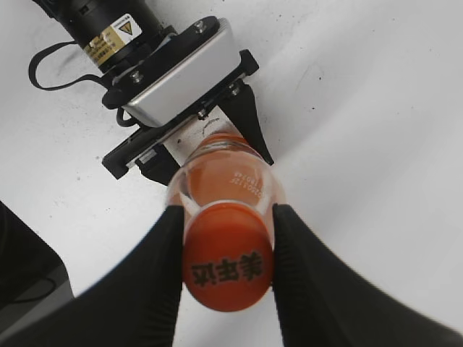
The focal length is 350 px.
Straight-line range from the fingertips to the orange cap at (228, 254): 17 millimeters.
